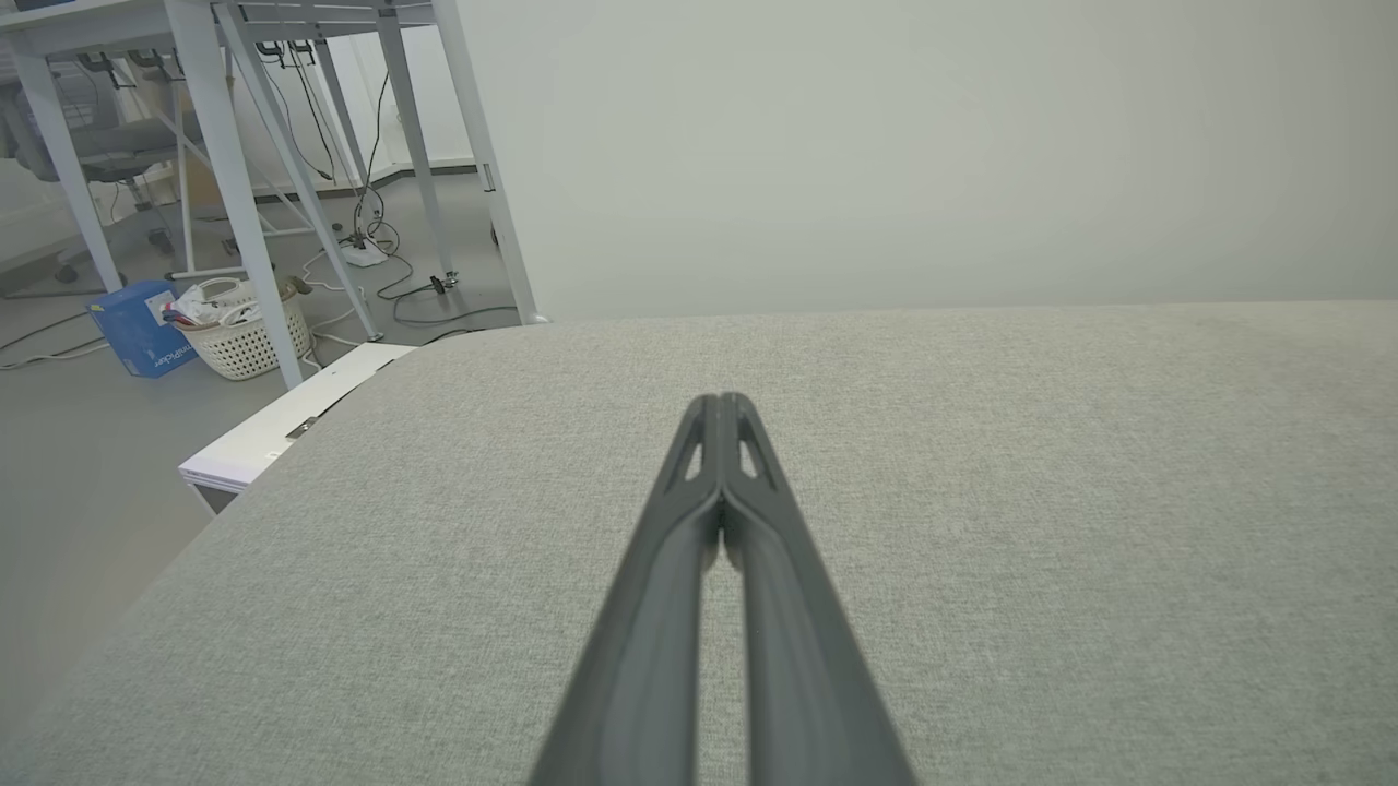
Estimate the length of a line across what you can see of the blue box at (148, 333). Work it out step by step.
Actual size ≈ 21.8 cm
Edges: (125, 287), (167, 371)
Apparent size = √((167 - 125)² + (371 - 287)²) = 94 px
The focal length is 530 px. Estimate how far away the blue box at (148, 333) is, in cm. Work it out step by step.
Distance = focal length × actual size / apparent size = 530 × 21.8 / 94 = 122.9 cm
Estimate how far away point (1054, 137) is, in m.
0.557
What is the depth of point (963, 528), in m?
0.248
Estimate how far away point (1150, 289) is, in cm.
63.2
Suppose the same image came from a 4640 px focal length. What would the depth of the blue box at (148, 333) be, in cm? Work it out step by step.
Distance = focal length × actual size / apparent size = 4640 × 21.8 / 94 = 1076.1 cm
